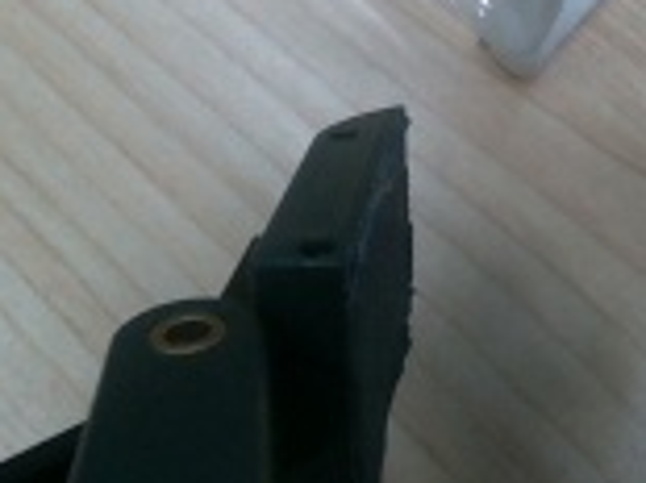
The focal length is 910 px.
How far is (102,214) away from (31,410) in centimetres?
2.6

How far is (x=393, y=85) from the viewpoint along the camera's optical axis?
13.3 cm

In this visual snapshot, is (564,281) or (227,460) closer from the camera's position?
(227,460)

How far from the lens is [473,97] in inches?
5.19

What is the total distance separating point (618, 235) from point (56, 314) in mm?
75

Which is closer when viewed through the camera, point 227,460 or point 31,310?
point 227,460

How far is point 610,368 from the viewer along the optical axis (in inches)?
4.68

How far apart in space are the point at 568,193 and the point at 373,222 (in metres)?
0.056

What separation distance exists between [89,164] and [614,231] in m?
0.073

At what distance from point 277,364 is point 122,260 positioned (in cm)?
5.5

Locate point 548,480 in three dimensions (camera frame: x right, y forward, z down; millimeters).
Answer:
(29, 115, 30)

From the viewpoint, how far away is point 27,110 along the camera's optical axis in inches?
5.18

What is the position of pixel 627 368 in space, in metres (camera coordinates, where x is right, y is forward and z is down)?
(0.041, 0.119, 0.017)

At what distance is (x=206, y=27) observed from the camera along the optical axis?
5.35 inches

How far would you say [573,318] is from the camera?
12.1cm

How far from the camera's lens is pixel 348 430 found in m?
0.076

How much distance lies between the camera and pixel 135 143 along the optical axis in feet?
0.426

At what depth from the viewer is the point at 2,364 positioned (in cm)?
12.1

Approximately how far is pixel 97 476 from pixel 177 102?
8.1 cm

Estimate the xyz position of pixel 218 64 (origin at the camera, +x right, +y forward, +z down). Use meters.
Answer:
(-0.015, 0.134, -0.026)

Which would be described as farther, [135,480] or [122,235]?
[122,235]
